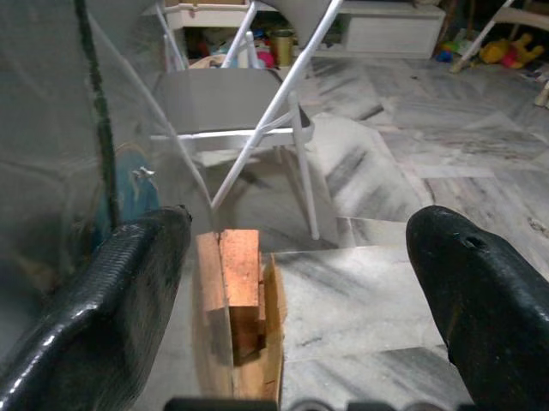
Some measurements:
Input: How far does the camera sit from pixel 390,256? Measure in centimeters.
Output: 103.1 cm
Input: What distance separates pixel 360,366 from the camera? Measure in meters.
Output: 0.803 m
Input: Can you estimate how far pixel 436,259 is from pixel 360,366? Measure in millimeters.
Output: 818 mm
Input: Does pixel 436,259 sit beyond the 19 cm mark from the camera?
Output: No
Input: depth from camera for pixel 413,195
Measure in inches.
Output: 48.8 in
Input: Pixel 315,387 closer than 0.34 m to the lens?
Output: No
